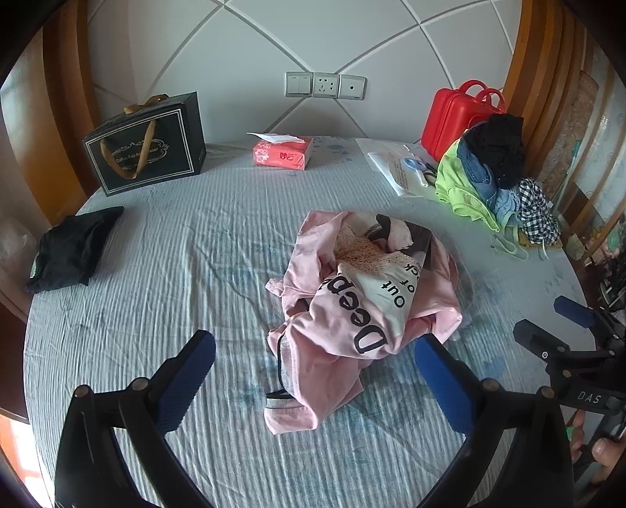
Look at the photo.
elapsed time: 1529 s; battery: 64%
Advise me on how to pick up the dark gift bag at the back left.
Lift it by its gold ribbon handle.
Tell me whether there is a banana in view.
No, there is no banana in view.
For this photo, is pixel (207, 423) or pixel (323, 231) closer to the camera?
Pixel (207, 423).
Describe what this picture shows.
A crumpled pink garment lies on a cloth-covered surface between dark gripper jaws, with a dark gift bag, a tissue pack, a red case and more clothes around it.
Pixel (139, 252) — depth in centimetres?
34.6 cm.
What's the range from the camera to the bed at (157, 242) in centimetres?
36.2 cm.
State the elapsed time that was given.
1529 s
